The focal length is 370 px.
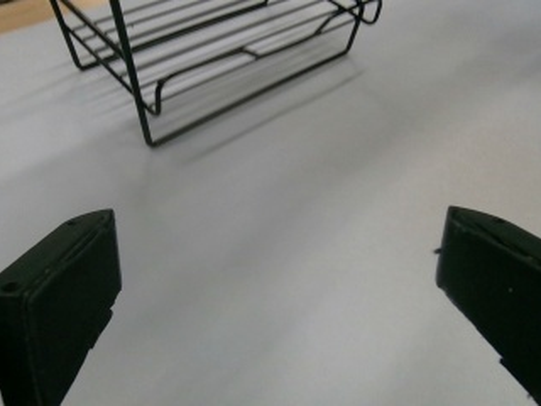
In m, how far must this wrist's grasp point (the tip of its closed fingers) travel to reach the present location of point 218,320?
0.08

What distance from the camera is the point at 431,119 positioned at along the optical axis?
0.926ft

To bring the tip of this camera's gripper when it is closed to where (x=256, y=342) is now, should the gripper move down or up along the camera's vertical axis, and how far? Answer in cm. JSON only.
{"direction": "down", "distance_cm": 5.7}

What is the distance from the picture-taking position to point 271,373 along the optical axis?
0.16 m

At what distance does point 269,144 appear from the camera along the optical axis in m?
0.25

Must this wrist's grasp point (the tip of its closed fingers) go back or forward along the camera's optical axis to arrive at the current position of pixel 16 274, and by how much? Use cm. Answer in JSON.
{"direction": "back", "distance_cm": 5.2}

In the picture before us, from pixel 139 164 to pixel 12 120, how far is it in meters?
0.10

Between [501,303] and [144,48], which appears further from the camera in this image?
[144,48]

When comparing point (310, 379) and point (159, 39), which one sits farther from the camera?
point (159, 39)

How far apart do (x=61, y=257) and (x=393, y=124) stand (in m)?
0.25

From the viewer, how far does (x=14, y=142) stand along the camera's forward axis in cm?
22.5

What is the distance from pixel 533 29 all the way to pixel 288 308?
0.39 metres

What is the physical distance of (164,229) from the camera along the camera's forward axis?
0.20 meters

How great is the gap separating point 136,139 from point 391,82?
0.21m

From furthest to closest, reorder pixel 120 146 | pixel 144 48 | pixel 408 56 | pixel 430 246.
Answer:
pixel 408 56
pixel 144 48
pixel 120 146
pixel 430 246

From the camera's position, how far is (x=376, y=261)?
0.20m

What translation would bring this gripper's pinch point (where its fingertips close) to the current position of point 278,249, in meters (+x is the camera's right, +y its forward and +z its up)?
(0.004, 0.087, -0.018)

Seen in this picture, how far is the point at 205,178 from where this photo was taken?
225 millimetres

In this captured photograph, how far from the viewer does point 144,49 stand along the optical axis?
301 millimetres

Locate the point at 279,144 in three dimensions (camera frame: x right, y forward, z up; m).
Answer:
(0.006, 0.249, 0.039)

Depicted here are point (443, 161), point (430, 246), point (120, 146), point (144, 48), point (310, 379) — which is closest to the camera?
point (310, 379)

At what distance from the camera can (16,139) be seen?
227 millimetres

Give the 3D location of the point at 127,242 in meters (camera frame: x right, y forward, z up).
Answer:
(-0.077, 0.192, -0.021)

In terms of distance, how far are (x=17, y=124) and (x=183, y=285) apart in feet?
0.55

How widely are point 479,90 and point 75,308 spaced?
338 mm

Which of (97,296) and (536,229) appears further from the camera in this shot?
(536,229)

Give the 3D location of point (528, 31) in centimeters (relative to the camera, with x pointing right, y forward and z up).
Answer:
(25.3, 38.1, 16.9)
